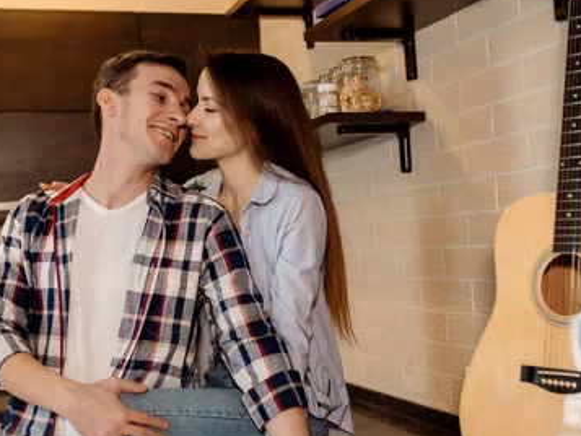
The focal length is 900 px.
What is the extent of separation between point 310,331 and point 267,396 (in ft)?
0.64

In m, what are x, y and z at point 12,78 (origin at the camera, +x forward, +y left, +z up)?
(3.09, 0.97, 0.48)

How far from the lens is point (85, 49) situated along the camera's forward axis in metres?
3.16

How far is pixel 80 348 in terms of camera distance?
1.68 m

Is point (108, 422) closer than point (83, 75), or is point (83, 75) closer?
point (108, 422)

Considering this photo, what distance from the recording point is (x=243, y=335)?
64.0 inches

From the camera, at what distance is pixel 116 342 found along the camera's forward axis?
5.49ft

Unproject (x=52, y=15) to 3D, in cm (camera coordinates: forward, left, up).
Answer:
(314, 84, 71)

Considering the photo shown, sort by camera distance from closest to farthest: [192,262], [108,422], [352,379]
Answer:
[108,422]
[192,262]
[352,379]

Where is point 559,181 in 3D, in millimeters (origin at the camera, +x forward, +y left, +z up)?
(1429, -419, 57)

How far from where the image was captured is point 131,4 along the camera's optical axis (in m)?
3.60

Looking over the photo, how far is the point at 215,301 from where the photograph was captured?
1.70m

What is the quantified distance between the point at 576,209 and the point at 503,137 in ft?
1.89

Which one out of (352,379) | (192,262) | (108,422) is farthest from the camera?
(352,379)

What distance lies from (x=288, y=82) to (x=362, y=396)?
3.71ft

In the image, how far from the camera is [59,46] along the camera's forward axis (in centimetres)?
313

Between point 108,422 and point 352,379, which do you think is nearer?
point 108,422

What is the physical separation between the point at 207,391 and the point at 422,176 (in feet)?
3.03

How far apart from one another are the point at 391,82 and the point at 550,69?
675 mm

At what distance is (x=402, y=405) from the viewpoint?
2.41 meters

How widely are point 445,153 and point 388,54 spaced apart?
40cm

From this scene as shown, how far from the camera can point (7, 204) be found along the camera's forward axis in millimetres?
3044

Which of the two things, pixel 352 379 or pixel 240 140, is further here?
pixel 352 379
